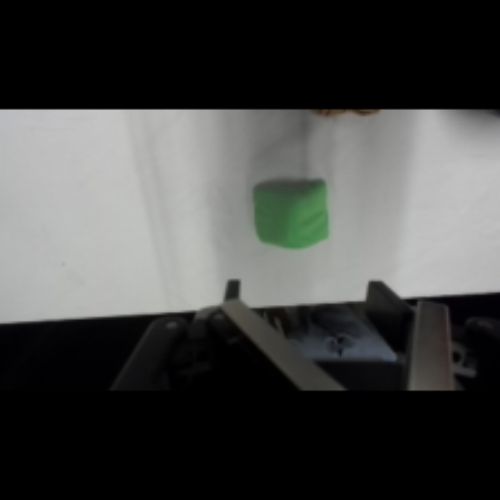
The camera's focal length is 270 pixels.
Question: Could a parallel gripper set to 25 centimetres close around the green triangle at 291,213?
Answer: yes

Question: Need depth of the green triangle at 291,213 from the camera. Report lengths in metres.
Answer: roughly 0.338 metres

